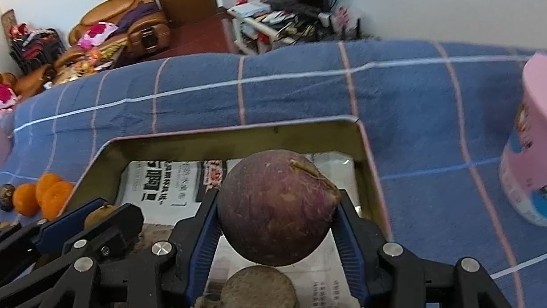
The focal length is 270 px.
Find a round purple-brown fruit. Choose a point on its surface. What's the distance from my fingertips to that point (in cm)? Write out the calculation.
Where the fingertips would meet: pixel (276, 200), depth ≈ 12.9 cm
Round purple-brown fruit: pixel (277, 204), depth ≈ 9.0 cm
Ahead = object depth - fingertip depth = 9.0 - 12.9 = -3.9 cm
Right of the fingertips ≈ 0.0 cm
Down from the fingertips ≈ -1.0 cm
Total distance = √(ahead² + right² + down²) = √((-3.9)² + 0.0² + (-1.0)²) = 4.0 cm
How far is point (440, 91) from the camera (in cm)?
18.8
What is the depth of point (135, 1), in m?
3.131
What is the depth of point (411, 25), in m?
1.017
